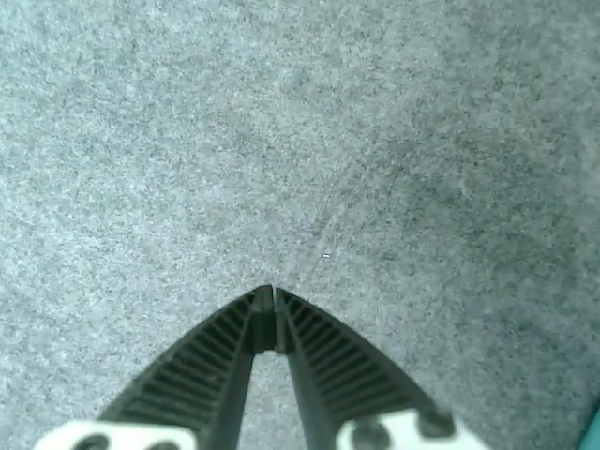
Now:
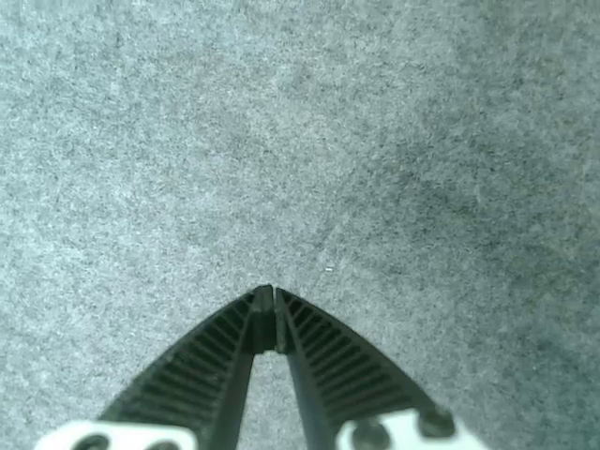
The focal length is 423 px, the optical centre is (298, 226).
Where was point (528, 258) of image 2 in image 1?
[509, 245]
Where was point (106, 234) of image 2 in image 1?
[122, 224]
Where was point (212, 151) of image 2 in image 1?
[219, 147]
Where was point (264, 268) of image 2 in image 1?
[267, 255]
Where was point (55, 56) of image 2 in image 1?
[77, 61]
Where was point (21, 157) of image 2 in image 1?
[44, 153]
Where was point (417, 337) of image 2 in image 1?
[408, 319]
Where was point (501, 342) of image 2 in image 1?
[485, 323]
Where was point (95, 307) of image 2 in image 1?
[111, 291]
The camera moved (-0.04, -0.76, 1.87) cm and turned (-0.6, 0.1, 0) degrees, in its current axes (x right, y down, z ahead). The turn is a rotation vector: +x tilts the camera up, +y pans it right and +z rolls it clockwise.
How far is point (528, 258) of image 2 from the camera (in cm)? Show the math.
Same point in image 1: (509, 245)
Lens distortion: small
With the camera's turn undone = (509, 245) rotated by (0.6, -0.1, 0) degrees = (508, 241)
Disparity in x = 508 - 528 = -20 px
Pixels from centre = 508 - 298 = 210 px
Depth = (focal length * move right - pixels from centre * move ahead) / disparity = (423 * (-0.04) - 210 * 1.87) / (-20) = (-16.92 - 392.7) / (-20) = -409.62 / (-20) = 20.5 cm
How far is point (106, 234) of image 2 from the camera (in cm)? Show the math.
Same point in image 1: (122, 224)
Lens distortion: small
With the camera's turn undone = (122, 224) rotated by (0.6, -0.1, 0) degrees = (121, 220)
Disparity in x = 121 - 106 = 15 px
Pixels from centre = 121 - 298 = -177 px
Depth = (focal length * move right - pixels from centre * move ahead) / disparity = (423 * (-0.04) - (-177) * 1.87) / 15 = (-16.92 - (-330.99)) / 15 = 314.07 / 15 = 20.9 cm
